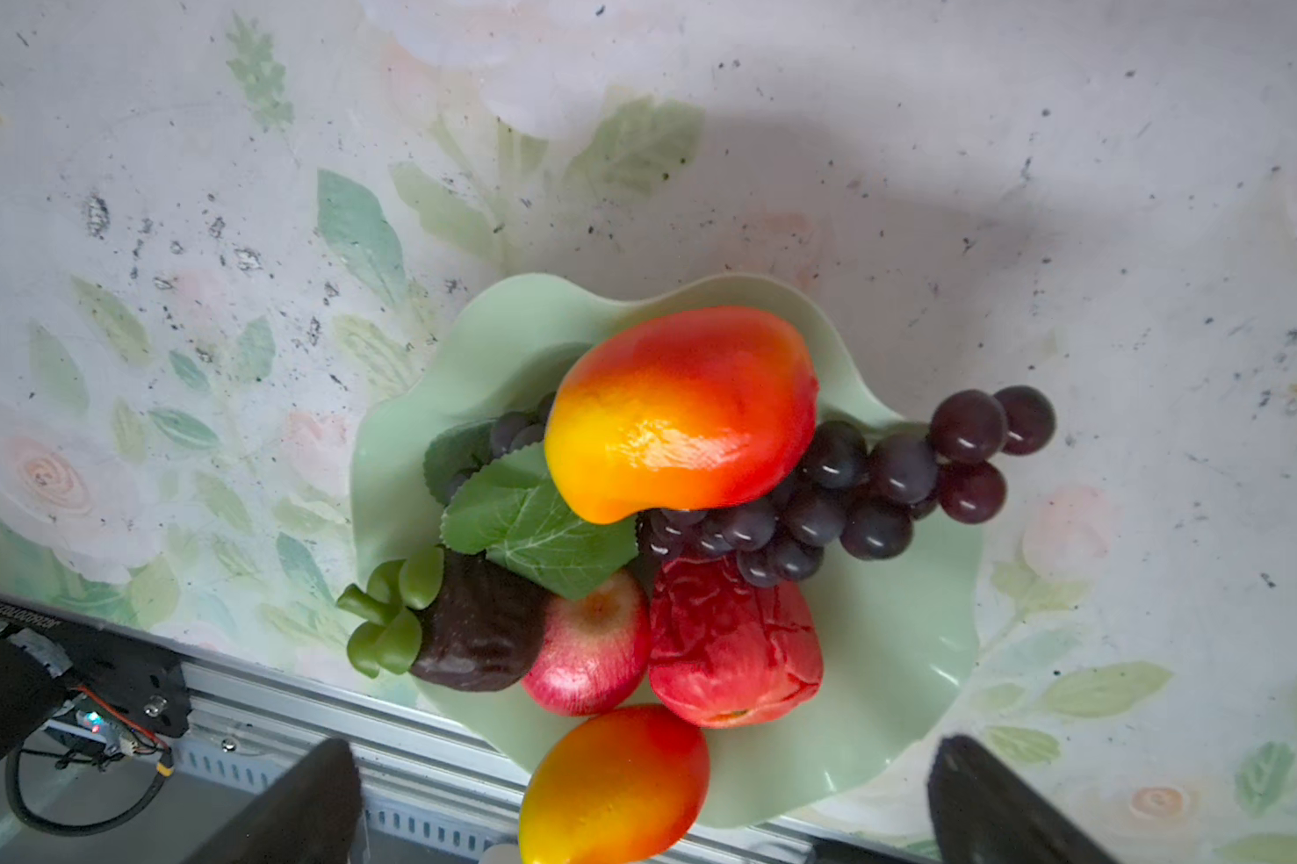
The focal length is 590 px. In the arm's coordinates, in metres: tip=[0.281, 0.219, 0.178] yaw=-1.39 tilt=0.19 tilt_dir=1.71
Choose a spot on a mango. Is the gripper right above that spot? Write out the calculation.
Mango: at (681, 414)
Spot straight below the gripper: (688, 511)
Error right in the picture ~ -0.003 m
Error up in the picture ~ 0.028 m
Picture right, in the arm's axes = (cos(yaw), sin(yaw)) = (cos(-1.39), sin(-1.39)) = (0.180, -0.984)
Picture up, in the arm's axes = (-sin(yaw), cos(yaw)) = (0.984, 0.180)
Move = error right * picture right + error up * picture up = -0.003 * (0.180, -0.984) + 0.028 * (0.984, 0.180) = (0.027, 0.008) m
Target = tip + move = (0.281, 0.219) + (0.027, 0.008) = (0.308, 0.227) m
Length of the move = sqrt(0.027**2 + 0.008**2) = 0.028 m
Lined up (within 0.02 m)? 0.028 >= 0.02, so no
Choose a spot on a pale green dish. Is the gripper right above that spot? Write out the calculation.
Pale green dish: at (892, 612)
Spot straight below the gripper: (688, 511)
Error right in the picture ~ 0.072 m
Error up in the picture ~ -0.064 m
Picture right, in the arm's axes = (cos(yaw), sin(yaw)) = (cos(-1.39), sin(-1.39)) = (0.180, -0.984)
Picture up, in the arm's axes = (-sin(yaw), cos(yaw)) = (0.984, 0.180)
Move = error right * picture right + error up * picture up = 0.072 * (0.180, -0.984) + (-0.064) * (0.984, 0.180) = (-0.050, -0.082) m
Target = tip + move = (0.281, 0.219) + (-0.050, -0.082) = (0.231, 0.137) m
Length of the move = sqrt((-0.050)**2 + (-0.082)**2) = 0.096 m
Lined up (within 0.02 m)? 0.096 >= 0.02, so no
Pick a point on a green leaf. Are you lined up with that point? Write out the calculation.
Green leaf: at (512, 521)
Spot straight below the gripper: (688, 511)
Error right in the picture ~ -0.061 m
Error up in the picture ~ -0.024 m
Picture right, in the arm's axes = (cos(yaw), sin(yaw)) = (cos(-1.39), sin(-1.39)) = (0.180, -0.984)
Picture up, in the arm's axes = (-sin(yaw), cos(yaw)) = (0.984, 0.180)
Move = error right * picture right + error up * picture up = -0.061 * (0.180, -0.984) + (-0.024) * (0.984, 0.180) = (-0.035, 0.056) m
Target = tip + move = (0.281, 0.219) + (-0.035, 0.056) = (0.246, 0.275) m
Length of the move = sqrt((-0.035)**2 + 0.056**2) = 0.066 m
Lined up (within 0.02 m)? 0.066 >= 0.02, so no
